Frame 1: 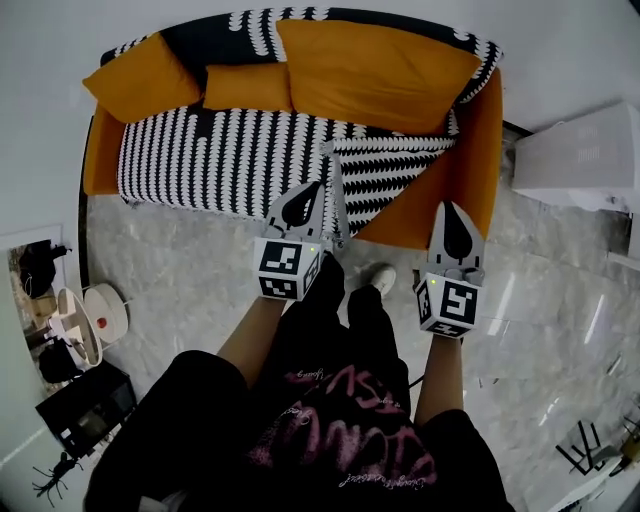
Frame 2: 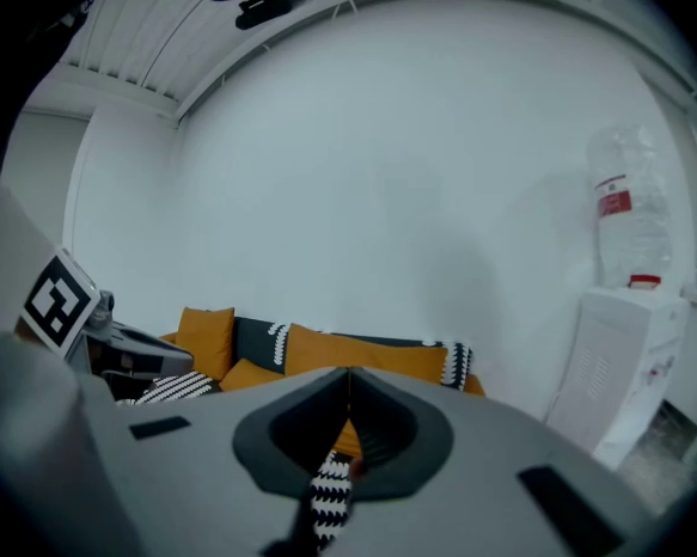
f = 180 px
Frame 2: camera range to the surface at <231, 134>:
89.5 cm.
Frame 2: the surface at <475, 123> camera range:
42.6 cm.
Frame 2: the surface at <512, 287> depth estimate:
45.7 cm.
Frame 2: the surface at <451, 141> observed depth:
47.3 cm.
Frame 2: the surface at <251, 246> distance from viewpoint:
86.0 cm.
